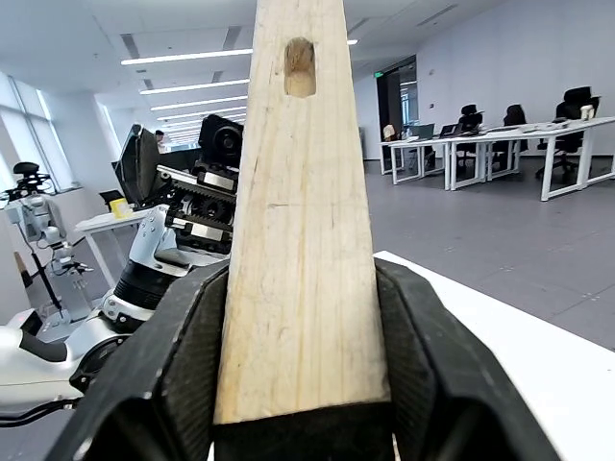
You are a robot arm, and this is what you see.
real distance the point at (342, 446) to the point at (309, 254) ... 46 mm
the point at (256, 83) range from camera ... 104 mm
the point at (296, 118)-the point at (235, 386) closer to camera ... The point at (235, 386)
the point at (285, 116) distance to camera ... 100 mm
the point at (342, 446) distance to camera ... 65 mm
